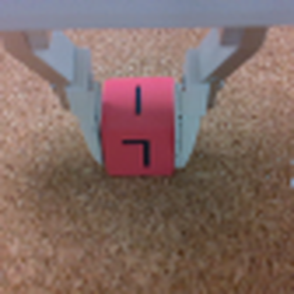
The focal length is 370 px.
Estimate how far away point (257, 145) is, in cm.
19.9
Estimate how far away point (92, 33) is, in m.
0.273
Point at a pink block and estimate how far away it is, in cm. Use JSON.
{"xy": [138, 120], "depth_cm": 16.9}
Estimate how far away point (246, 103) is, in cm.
22.0
